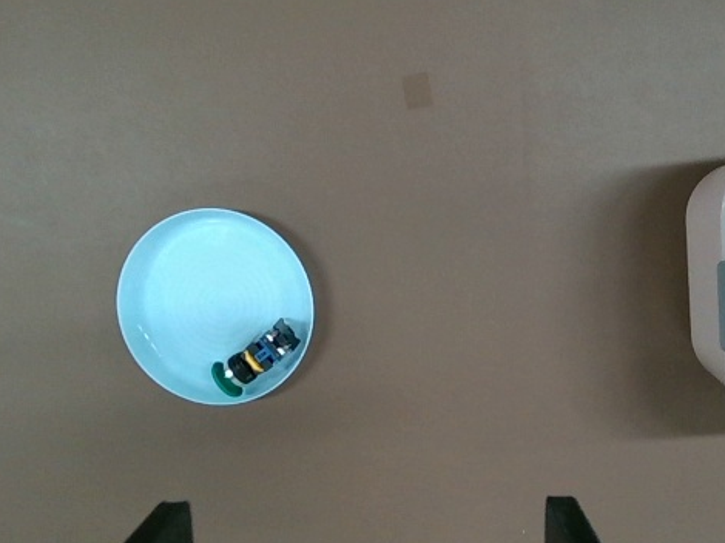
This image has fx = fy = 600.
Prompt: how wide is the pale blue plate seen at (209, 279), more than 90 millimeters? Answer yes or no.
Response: yes

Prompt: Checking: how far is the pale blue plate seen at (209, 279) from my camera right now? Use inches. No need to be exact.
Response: 22 inches

